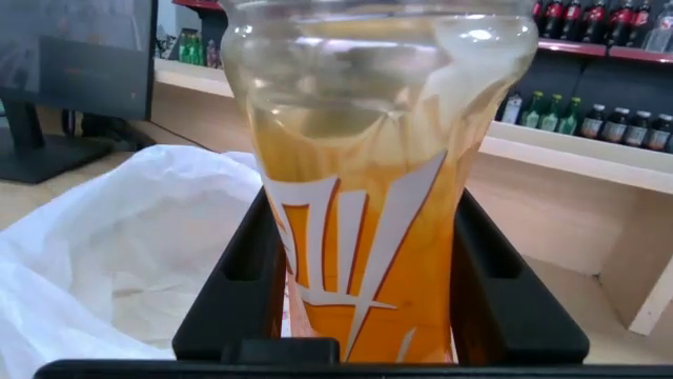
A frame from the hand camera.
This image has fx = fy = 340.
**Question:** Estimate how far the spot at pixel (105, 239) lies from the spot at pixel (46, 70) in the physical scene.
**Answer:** 38.4 cm

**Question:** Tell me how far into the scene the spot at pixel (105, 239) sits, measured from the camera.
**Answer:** 30.0 cm

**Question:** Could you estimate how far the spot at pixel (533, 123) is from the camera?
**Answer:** 163.0 cm

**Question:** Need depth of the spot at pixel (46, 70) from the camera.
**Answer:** 51.0 cm

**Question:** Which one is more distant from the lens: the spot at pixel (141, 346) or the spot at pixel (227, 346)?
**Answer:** the spot at pixel (141, 346)

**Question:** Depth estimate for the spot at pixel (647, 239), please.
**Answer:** 39.2 cm

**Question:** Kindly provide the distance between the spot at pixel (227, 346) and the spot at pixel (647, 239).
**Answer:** 50.4 cm

